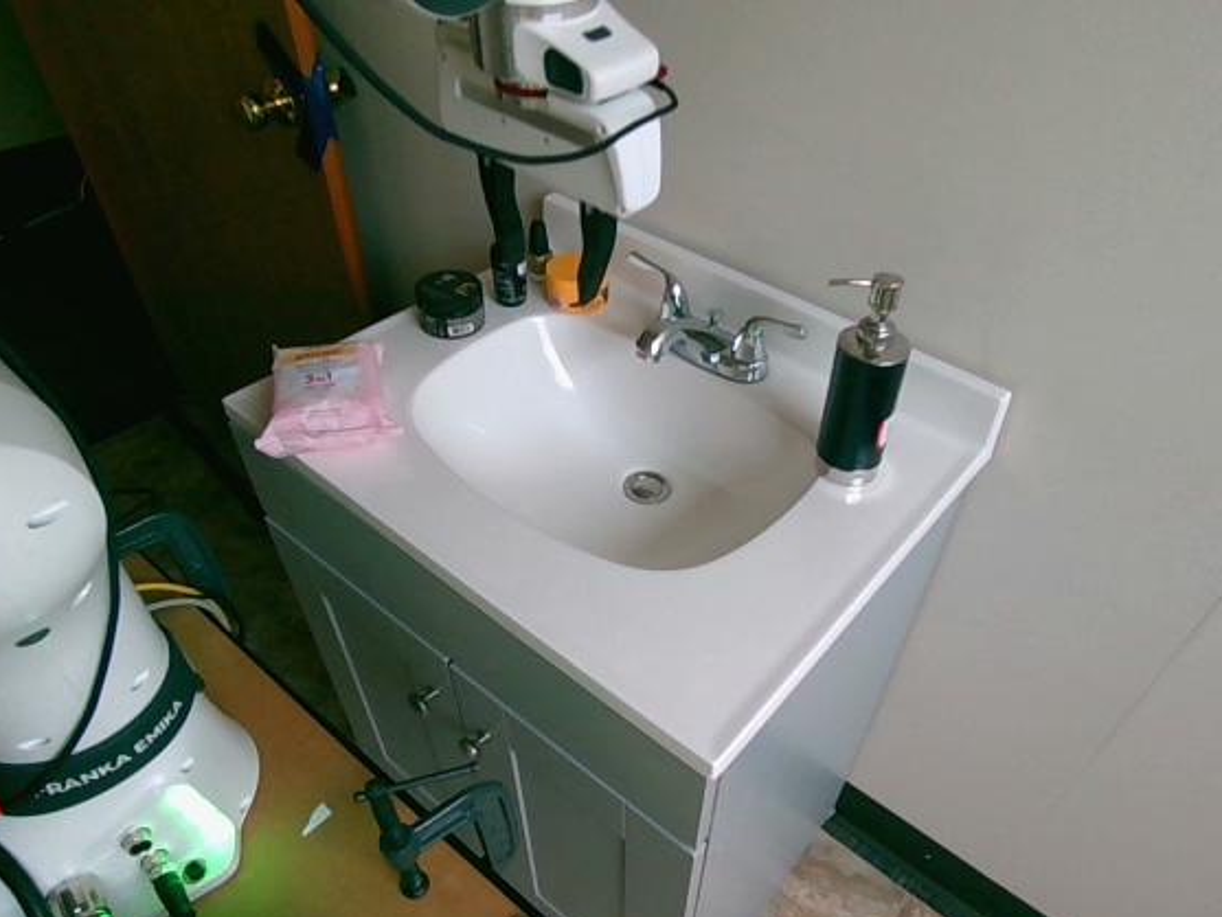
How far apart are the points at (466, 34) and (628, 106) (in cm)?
15.4
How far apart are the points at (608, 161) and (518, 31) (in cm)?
9.2
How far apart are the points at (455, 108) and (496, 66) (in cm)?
10.0
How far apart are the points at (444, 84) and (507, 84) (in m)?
0.089
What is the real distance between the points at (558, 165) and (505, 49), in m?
0.082
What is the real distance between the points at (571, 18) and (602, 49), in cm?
3.0
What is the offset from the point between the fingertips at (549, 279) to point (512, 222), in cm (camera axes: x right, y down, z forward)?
-2.9, -4.4, -1.0
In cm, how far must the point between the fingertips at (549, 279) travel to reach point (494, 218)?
6.4
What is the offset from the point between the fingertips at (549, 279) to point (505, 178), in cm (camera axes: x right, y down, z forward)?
-2.9, -6.8, -3.9
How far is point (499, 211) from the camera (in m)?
0.692
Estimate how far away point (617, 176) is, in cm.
57.5
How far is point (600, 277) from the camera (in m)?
0.685
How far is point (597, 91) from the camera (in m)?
0.533
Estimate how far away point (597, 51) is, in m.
0.534
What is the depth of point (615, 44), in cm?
54.2
